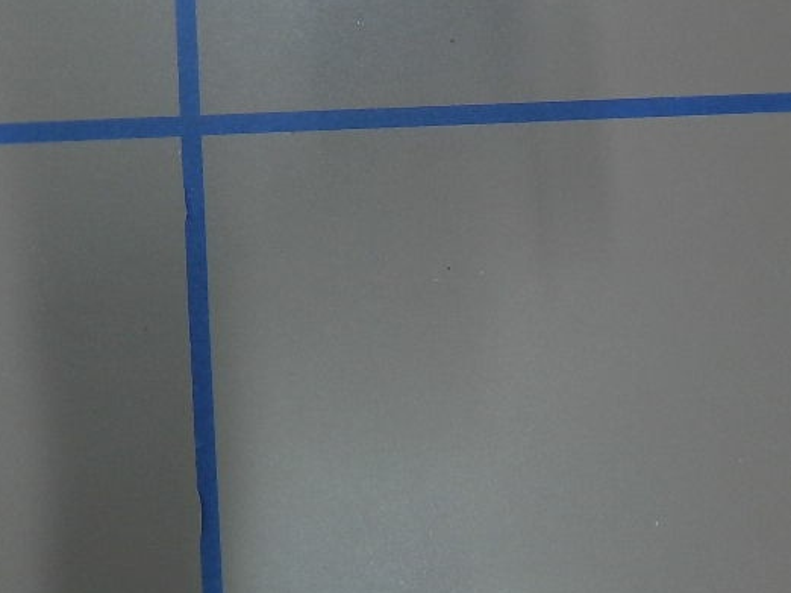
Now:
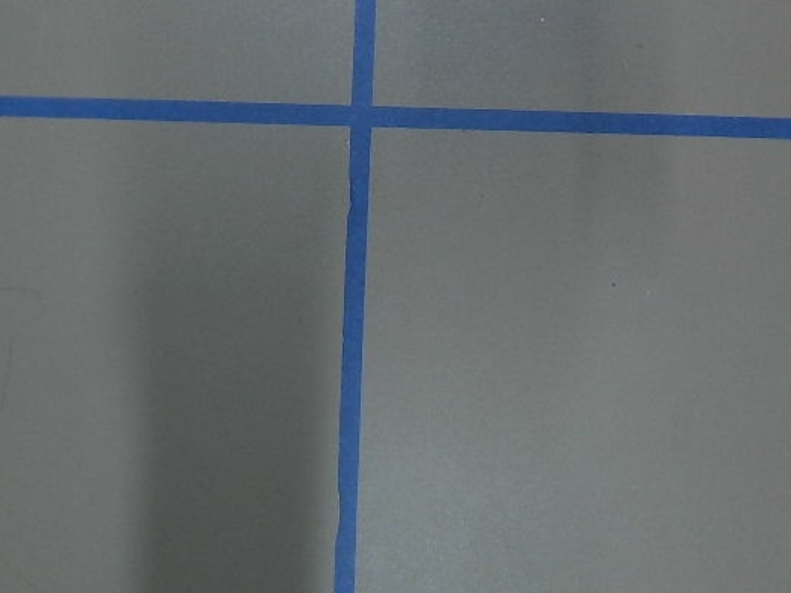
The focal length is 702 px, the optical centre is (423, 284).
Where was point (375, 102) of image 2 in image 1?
[204, 111]
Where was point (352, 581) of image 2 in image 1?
[219, 582]
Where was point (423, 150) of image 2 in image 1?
[254, 155]
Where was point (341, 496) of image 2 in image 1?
[202, 499]
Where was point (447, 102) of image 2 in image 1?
[274, 107]
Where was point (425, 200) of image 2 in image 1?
[260, 203]
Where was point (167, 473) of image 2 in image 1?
[23, 495]
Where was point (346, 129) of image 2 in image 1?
[176, 140]
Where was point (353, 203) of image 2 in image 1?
[190, 211]
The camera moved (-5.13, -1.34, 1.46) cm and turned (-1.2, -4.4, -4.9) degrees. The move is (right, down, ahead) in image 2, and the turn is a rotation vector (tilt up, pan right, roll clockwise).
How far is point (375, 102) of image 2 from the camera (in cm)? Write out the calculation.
Match in image 1: (204, 111)
Lens distortion: small
With the camera's turn undone = (204, 111) rotated by (1.2, 4.4, 4.9) degrees = (277, 83)
Disparity in x = 277 - 375 = -98 px
Pixels from centre = 277 - 423 = -146 px
Depth = (focal length × move right - pixels from centre × move ahead) / disparity = (702 × (-5.13) - (-146) × 1.46) / (-98) = (-3601.26 - (-213.16)) / (-98) = -3388.1 / (-98) = 34.6 cm
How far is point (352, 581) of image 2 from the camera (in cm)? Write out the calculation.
Match in image 1: (219, 582)
Lens distortion: small
With the camera's turn undone = (219, 582) rotated by (1.2, 4.4, 4.9) degrees = (254, 543)
Disparity in x = 254 - 352 = -98 px
Pixels from centre = 254 - 423 = -169 px
Depth = (focal length × move right - pixels from centre × move ahead) / disparity = (702 × (-5.13) - (-169) × 1.46) / (-98) = (-3601.26 - (-246.74)) / (-98) = -3354.52 / (-98) = 34.2 cm
